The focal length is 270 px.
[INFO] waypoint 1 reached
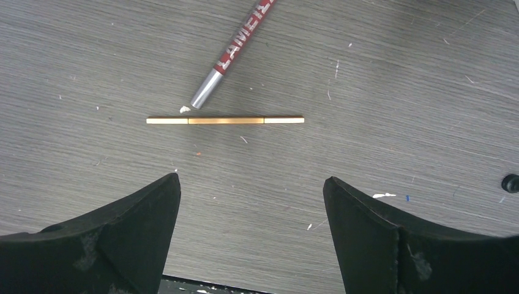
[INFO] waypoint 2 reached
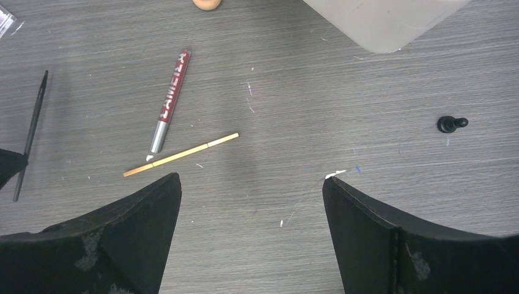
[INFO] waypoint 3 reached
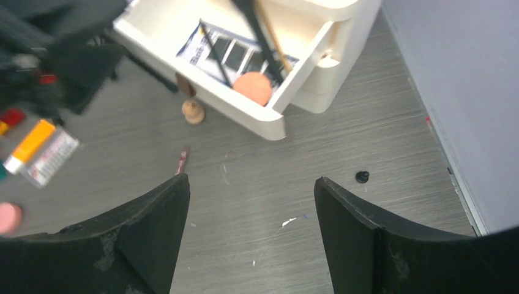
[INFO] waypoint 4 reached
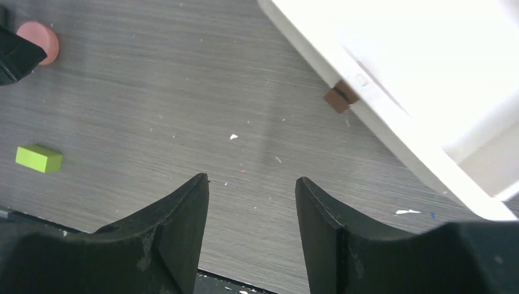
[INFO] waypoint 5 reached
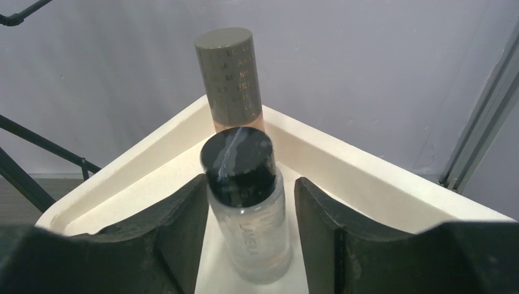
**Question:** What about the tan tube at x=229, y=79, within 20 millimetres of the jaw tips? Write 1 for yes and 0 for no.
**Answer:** 0

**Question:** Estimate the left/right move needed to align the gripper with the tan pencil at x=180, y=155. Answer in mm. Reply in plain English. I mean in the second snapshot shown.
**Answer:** 90 millimetres left.

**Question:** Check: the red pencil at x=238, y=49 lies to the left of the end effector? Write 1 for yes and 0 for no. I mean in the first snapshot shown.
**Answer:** 1

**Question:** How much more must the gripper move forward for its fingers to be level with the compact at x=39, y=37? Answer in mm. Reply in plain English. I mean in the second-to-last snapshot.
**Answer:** Roughly 267 millimetres.

